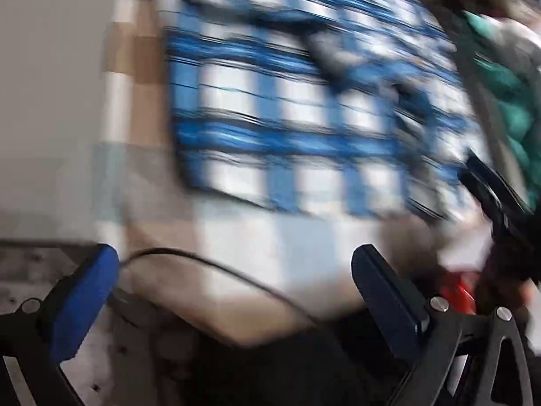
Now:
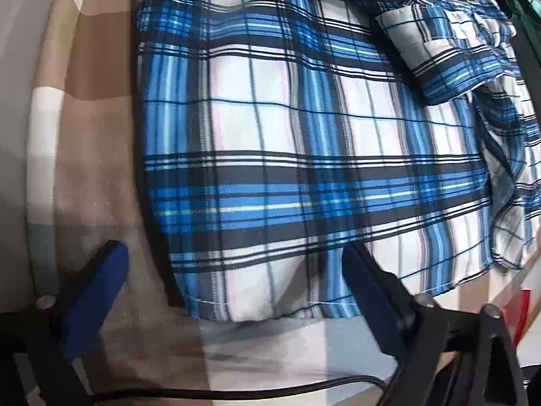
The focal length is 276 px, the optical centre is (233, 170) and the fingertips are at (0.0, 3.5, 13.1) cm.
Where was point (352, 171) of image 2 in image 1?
[286, 130]
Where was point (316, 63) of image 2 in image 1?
[268, 71]
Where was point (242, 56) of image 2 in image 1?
[222, 65]
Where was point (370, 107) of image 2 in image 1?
[301, 96]
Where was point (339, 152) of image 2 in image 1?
[279, 118]
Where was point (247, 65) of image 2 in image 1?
[226, 70]
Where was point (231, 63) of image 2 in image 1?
[216, 69]
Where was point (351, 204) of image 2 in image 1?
[285, 147]
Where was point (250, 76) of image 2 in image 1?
[227, 76]
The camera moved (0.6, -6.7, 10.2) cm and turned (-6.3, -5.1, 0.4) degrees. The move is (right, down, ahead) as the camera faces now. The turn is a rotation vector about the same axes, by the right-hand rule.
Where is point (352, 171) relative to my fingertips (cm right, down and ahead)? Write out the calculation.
Same point in image 1: (286, 130)
Lens distortion: small
Without the rotation = (286, 130) rotated by (6.3, 5.1, -0.4) degrees = (313, 97)
Shift in y = 97 − 171 = -74 px
Pixels from centre = 97 − 170 = -73 px
Depth = (focal length × move down − pixels from centre × move ahead) / shift = (276 × (-6.7) − (-73) × 10.2) / (-74) = (-1849.2 − (-744.6)) / (-74) = -1104.6 / (-74) = 14.9 cm
Right of the camera ≈ 6.9 cm
Down from the camera ≈ 0.1 cm
Offset = (right, down, depth) − fingertips = (6.9, 0.1, 14.9) − (0.0, 3.5, 13.1) = (6.9, -3.4, 1.8) cm
Between the fingers? no
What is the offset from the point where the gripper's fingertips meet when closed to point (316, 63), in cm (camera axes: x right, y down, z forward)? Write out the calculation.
Same point in image 1: (268, 71)
Lens distortion: noticeable, but triangulation still works here
Without the rotation = (268, 71) rotated by (6.3, 5.1, -0.4) degrees = (295, 33)
Shift in y = 33 − 63 = -30 px
Pixels from centre = 33 − 170 = -137 px
Depth = (focal length × move down − pixels from centre × move ahead) / shift = (276 × (-6.7) − (-137) × 10.2) / (-30) = (-1849.2 − (-1397.4)) / (-30) = -451.8 / (-30) = 15.1 cm
Right of the camera ≈ 5.0 cm
Down from the camera ≈ -6.4 cm
Offset = (right, down, depth) − fingertips = (5.0, -6.4, 15.1) − (0.0, 3.5, 13.1) = (5.0, -9.9, 2.0) cm
Between the fingers? no
